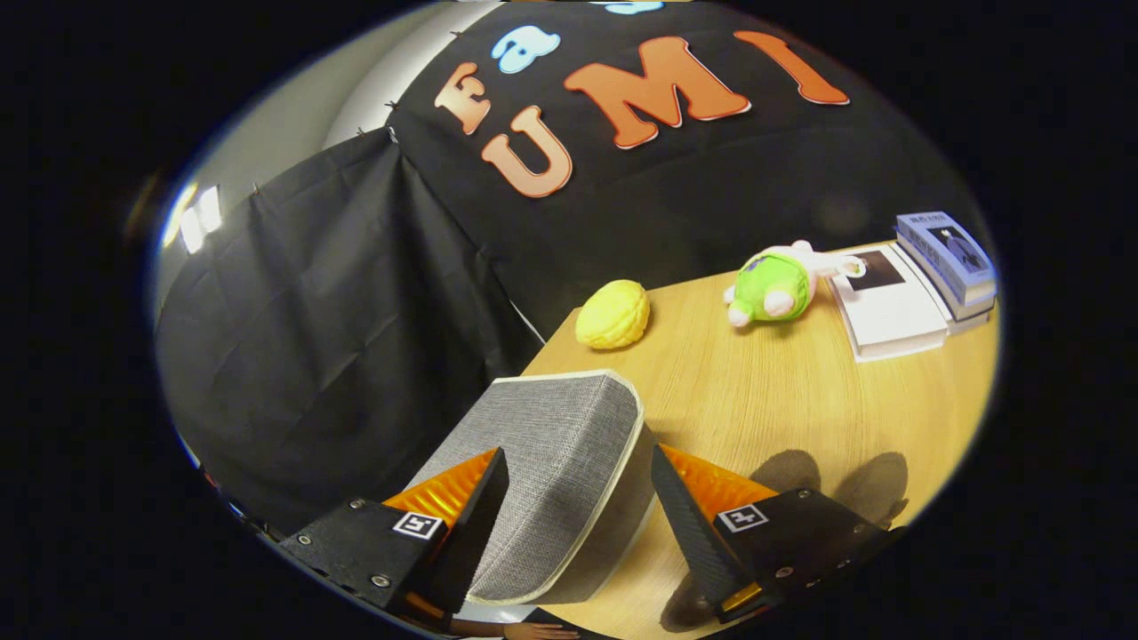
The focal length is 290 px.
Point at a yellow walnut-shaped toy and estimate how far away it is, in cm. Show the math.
Pixel: (614, 313)
Opposite edges: (578, 315), (650, 315)
Apparent size = 650 − 578 = 72 px
Actual size ≈ 14.8 cm
Distance from the camera = focal length × actual size ÷ apparent size = 290 × 14.8 ÷ 72 = 59.6 cm
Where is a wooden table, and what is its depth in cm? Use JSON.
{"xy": [800, 418], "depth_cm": 25.0}
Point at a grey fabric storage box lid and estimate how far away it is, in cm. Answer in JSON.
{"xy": [560, 461], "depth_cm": 19.4}
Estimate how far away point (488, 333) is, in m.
1.04
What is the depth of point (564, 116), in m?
0.57
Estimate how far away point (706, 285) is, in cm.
60.6
